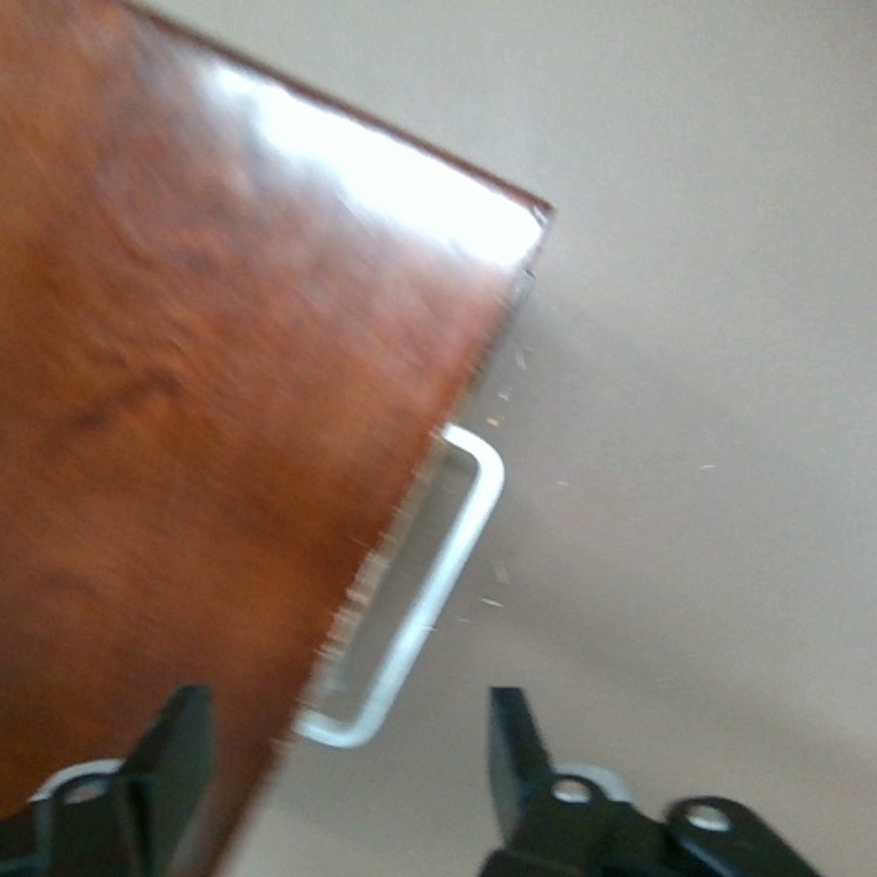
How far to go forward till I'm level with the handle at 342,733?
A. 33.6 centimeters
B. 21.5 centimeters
A. 33.6 centimeters
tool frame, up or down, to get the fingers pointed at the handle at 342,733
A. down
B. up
A. down
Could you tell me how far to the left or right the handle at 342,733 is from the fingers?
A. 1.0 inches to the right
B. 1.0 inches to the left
B. 1.0 inches to the left
